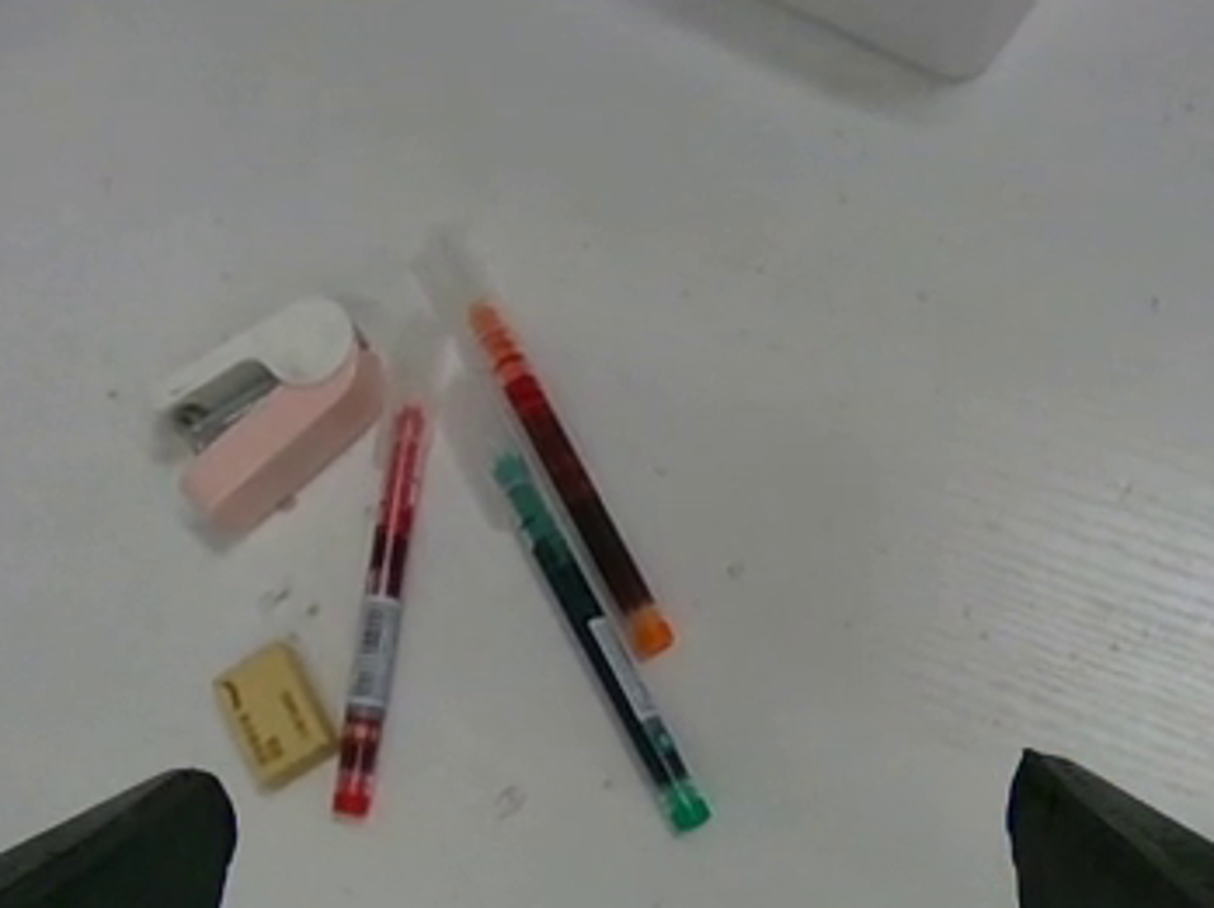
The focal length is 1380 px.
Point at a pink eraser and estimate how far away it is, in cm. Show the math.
Location: (290, 391)
Endpoints: (186, 472), (364, 345)
Apparent span = √((364 − 186)² + (472 − 345)²) = 219 px
True span ≈ 5.9 cm
Depth = focal length × true span ÷ apparent span = 1380 × 5.9 ÷ 219 = 37.2 cm
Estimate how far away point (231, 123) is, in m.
0.426
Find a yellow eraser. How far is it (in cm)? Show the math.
Location: (276, 714)
Endpoints: (236, 736), (313, 695)
Apparent span = √((313 − 236)² + (736 − 695)²) = 87 px
True span ≈ 2.3 cm
Depth = focal length × true span ÷ apparent span = 1380 × 2.3 ÷ 87 = 36.5 cm
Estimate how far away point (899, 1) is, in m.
0.365
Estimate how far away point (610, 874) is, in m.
0.346
